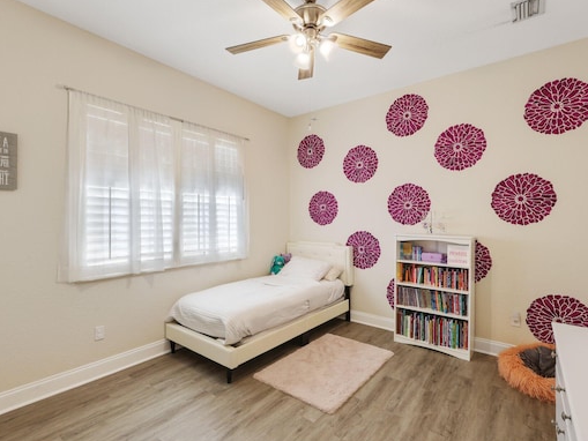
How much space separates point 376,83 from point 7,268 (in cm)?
365

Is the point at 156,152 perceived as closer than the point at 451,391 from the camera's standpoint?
No

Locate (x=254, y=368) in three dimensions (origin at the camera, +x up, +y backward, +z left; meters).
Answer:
(-1.30, -2.58, 0.35)

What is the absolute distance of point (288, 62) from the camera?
284 centimetres

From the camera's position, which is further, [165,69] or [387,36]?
[165,69]

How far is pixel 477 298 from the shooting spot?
2.94 metres

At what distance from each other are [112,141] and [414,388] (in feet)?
10.4

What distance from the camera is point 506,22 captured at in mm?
2251

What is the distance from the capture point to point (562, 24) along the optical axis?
229cm

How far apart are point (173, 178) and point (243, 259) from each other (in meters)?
1.29

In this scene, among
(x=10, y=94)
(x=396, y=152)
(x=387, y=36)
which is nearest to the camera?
(x=10, y=94)

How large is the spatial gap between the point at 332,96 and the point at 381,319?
278 centimetres

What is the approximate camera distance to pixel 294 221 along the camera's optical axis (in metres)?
4.36

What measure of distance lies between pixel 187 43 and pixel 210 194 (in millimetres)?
1426

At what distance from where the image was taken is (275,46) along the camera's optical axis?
8.40ft

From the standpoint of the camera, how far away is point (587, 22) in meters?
2.26

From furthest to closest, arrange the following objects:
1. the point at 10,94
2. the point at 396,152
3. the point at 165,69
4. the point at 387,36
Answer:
1. the point at 396,152
2. the point at 165,69
3. the point at 387,36
4. the point at 10,94

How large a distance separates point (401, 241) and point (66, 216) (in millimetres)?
3048

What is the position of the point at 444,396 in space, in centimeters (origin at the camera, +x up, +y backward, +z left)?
(-131, -219, -111)

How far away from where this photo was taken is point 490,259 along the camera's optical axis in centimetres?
287

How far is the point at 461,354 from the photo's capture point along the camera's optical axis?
2.75m

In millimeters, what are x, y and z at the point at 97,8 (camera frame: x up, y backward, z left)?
(1533, -2119, 1421)

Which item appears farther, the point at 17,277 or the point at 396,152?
the point at 396,152
